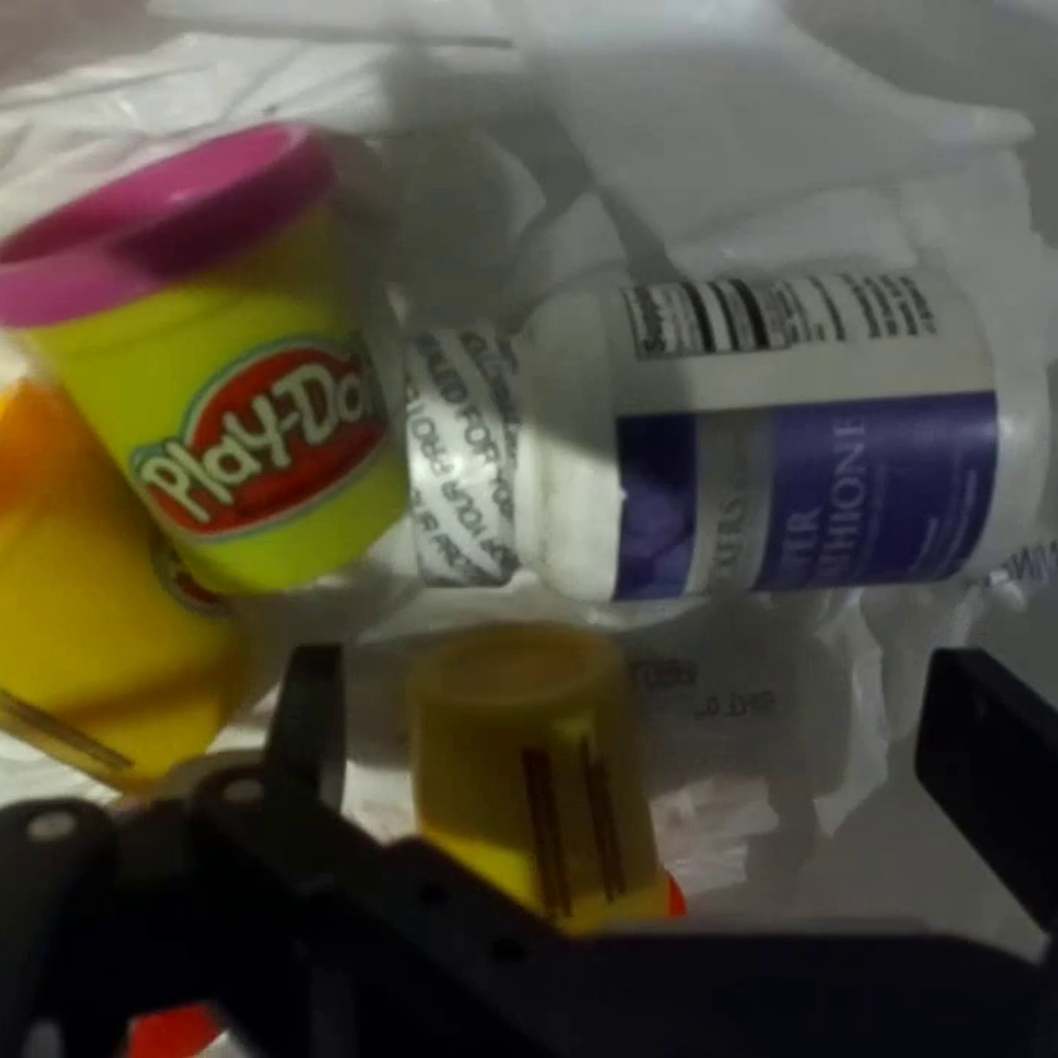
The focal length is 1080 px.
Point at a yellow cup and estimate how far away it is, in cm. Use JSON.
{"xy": [165, 288], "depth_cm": 13.0}
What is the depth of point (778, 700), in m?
0.196
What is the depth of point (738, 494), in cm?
14.1
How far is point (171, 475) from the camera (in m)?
0.145
